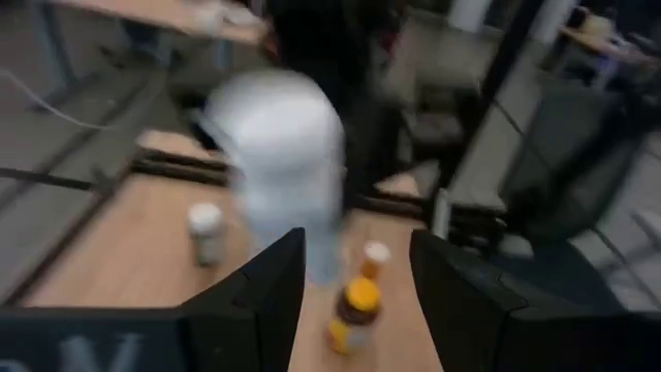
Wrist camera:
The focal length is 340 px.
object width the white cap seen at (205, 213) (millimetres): 55
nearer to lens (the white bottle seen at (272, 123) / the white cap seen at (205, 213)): white bottle
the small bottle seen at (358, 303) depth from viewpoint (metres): 0.483
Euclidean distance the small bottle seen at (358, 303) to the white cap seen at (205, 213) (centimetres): 30.6
